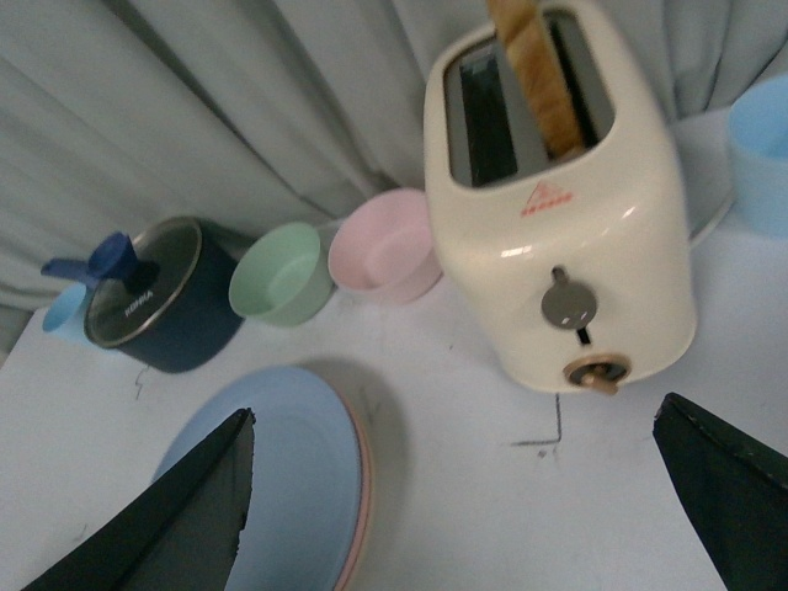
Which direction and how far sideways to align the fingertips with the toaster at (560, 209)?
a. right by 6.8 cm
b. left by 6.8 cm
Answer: a
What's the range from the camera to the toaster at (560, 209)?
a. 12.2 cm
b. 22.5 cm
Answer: b
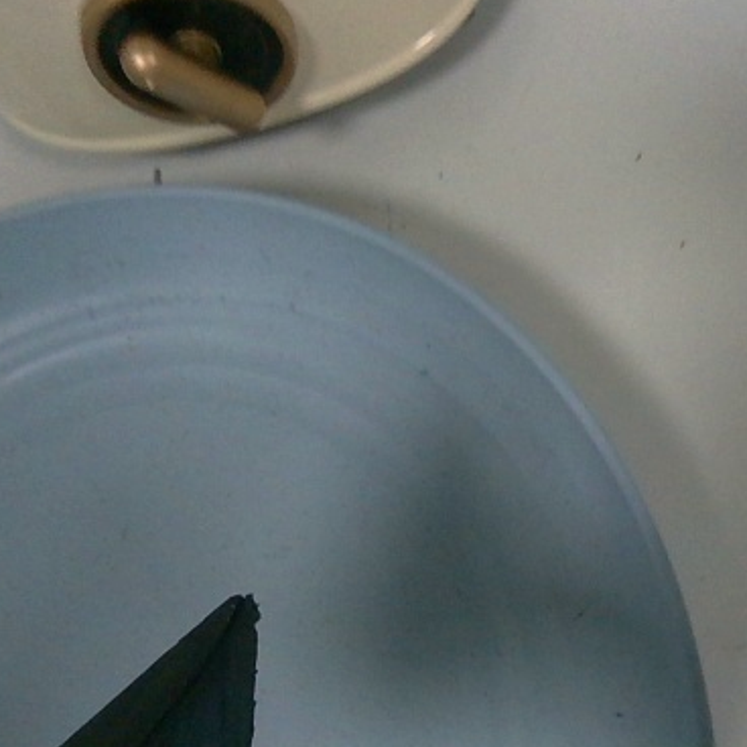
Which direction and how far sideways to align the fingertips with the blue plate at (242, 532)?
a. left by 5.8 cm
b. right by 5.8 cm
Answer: a
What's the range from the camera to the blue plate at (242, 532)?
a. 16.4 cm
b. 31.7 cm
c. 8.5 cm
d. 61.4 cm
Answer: a
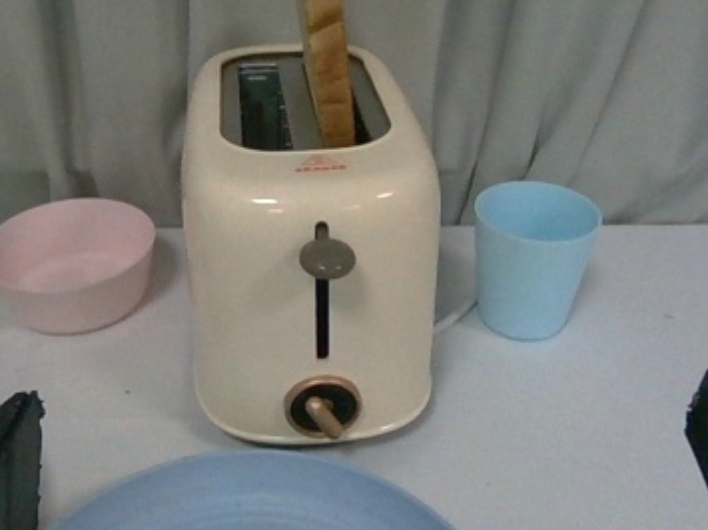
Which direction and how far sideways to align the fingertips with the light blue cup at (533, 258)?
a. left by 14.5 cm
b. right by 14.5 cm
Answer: b
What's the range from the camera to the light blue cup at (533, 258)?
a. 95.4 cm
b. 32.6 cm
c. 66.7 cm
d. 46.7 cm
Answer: d
